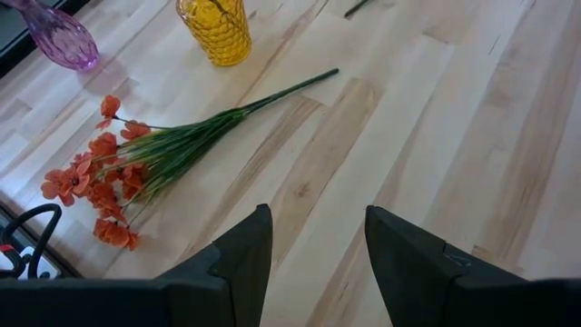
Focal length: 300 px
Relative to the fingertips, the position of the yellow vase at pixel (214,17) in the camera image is higher.
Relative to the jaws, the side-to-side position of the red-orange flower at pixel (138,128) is 0.187 metres left.
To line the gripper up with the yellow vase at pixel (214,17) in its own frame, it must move 0.099 metres up.
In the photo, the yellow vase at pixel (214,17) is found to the left of the gripper.
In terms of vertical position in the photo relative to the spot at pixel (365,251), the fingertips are further up.
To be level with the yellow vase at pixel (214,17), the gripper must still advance 0.256 metres.
